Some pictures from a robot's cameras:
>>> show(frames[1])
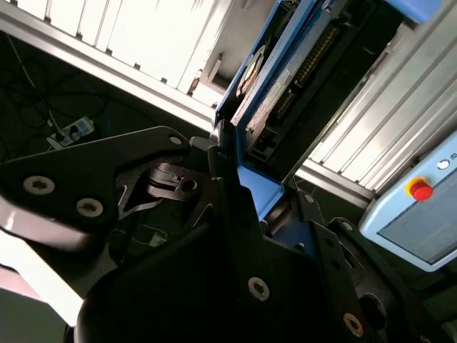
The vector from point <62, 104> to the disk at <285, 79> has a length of 140.2 cm.
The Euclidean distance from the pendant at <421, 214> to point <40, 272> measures 56.6 cm.
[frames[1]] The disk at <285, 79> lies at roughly 12.5 cm from the camera.
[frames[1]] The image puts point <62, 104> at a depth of 126.8 cm.
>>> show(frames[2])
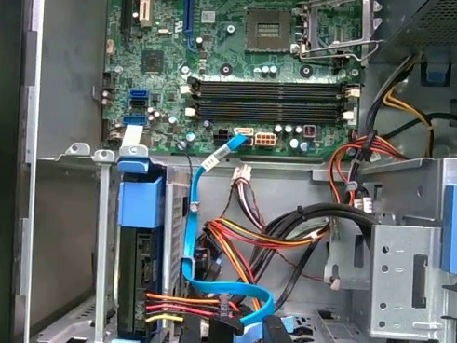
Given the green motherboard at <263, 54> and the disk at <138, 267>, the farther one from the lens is the green motherboard.
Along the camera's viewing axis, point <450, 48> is 32.0 cm out.
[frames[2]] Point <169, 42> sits 35.7 cm from the camera.
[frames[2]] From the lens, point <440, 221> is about 20.0 cm away.
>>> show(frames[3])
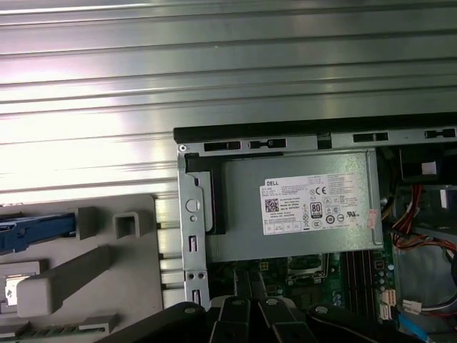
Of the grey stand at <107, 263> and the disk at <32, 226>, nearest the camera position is the disk.
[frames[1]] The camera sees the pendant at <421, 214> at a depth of 48.3 cm.
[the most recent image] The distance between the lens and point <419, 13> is 39.6 cm.
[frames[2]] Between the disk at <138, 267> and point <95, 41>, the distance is 23.2 cm.
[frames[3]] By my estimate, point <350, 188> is 21.9 cm from the camera.
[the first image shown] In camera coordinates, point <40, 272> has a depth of 6.5 cm.
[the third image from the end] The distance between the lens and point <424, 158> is 43.6 cm.
